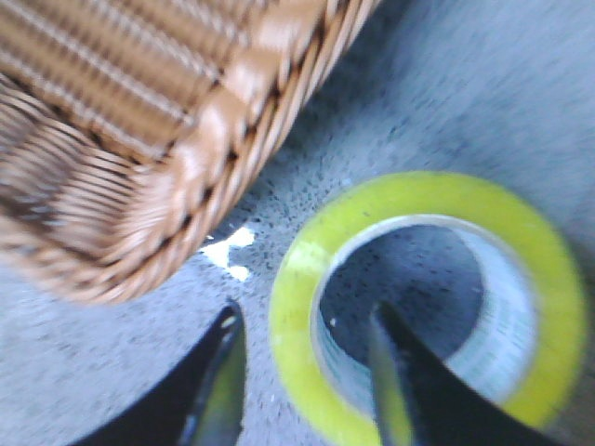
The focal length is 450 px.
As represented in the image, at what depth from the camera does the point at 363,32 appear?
199mm

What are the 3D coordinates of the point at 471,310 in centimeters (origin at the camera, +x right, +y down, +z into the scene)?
(7.8, 4.4, 20.8)

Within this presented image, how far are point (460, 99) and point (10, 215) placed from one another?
180mm

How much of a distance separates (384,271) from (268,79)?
0.11m

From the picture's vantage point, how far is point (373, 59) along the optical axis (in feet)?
0.66

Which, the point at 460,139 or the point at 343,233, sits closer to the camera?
the point at 343,233

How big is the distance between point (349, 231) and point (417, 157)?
0.06m

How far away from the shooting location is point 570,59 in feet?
0.64

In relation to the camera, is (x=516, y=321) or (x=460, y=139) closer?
(x=516, y=321)

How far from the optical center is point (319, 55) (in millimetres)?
137

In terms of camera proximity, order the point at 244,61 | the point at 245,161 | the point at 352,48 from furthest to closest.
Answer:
the point at 352,48, the point at 244,61, the point at 245,161

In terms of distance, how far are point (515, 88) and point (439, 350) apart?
0.398ft

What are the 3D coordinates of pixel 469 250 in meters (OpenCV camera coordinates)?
(0.076, 0.017, 0.206)

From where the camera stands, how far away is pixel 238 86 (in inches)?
6.45

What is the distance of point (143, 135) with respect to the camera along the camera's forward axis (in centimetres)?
19.5

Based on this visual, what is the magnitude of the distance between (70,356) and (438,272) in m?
0.18

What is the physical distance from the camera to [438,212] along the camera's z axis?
15.9 cm

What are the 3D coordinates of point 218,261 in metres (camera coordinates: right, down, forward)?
(-0.039, 0.023, 0.212)

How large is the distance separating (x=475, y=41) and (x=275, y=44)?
9.7cm

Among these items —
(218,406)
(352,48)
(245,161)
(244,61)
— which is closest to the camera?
(218,406)

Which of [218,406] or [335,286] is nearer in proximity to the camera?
[218,406]

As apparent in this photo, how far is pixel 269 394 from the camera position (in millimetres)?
216

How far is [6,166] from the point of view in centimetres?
16.6
